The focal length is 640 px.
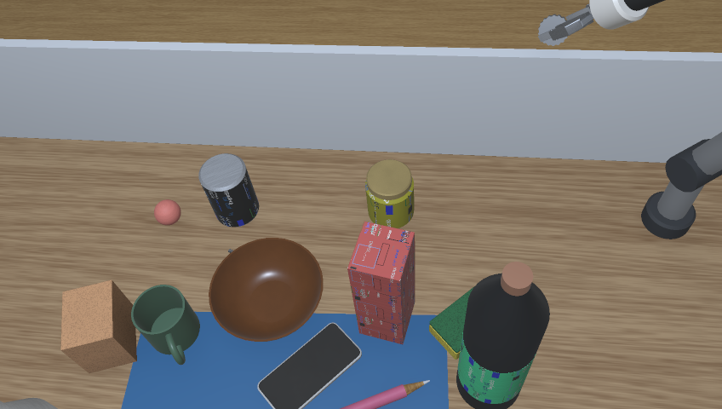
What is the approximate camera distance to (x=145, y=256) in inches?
40.84

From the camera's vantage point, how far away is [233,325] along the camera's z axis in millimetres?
926

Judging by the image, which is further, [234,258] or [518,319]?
[234,258]

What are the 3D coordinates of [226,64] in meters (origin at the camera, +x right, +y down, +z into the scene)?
(-0.239, -0.248, 1.129)

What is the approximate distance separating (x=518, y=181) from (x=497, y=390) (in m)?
0.403

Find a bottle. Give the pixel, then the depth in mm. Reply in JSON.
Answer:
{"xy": [501, 336], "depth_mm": 663}

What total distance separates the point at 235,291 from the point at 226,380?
0.133 meters

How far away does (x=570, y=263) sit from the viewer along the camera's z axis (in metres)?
0.975

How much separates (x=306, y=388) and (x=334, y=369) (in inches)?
1.83

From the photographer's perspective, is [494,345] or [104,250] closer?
[494,345]

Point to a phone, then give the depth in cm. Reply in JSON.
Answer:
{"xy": [310, 369], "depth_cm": 89.9}

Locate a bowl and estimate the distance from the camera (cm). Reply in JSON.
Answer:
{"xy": [266, 290], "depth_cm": 98.0}

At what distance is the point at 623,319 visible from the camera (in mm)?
919

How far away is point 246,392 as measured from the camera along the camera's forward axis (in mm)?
896

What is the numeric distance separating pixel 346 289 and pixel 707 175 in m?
0.533

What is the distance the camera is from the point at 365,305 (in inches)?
33.20

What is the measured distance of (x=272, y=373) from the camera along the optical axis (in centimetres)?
90.0

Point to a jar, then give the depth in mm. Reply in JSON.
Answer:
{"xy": [390, 193], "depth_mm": 954}

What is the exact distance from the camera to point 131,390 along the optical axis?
90.9cm

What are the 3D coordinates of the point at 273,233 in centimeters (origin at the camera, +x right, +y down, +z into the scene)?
(-14.3, 4.8, 104.5)

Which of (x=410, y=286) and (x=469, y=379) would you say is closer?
(x=469, y=379)
